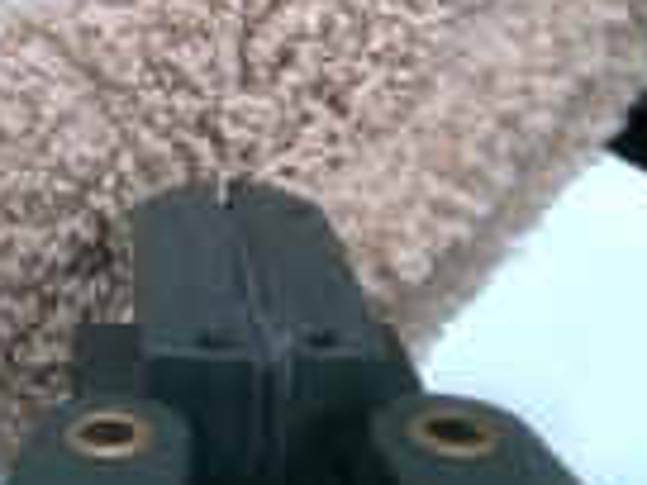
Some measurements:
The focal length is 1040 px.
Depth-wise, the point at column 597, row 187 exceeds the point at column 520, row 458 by fifty-one centimetres.
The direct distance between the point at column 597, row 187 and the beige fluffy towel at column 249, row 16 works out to forty-seven centimetres.
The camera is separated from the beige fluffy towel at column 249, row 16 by fourteen centimetres.
